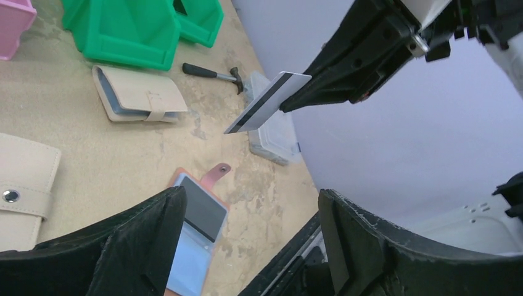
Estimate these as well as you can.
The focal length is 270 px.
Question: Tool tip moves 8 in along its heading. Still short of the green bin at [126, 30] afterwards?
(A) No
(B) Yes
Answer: (B) Yes

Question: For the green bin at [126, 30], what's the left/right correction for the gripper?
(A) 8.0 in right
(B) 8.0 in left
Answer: (B) 8.0 in left

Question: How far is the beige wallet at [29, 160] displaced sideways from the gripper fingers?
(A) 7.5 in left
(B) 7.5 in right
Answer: (A) 7.5 in left

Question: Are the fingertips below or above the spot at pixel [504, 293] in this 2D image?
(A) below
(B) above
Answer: (B) above

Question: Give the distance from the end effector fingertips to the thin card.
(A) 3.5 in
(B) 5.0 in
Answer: (B) 5.0 in

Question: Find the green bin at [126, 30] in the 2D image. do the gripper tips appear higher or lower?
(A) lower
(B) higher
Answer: (A) lower

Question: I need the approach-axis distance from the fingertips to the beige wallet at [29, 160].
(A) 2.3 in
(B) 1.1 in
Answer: (A) 2.3 in

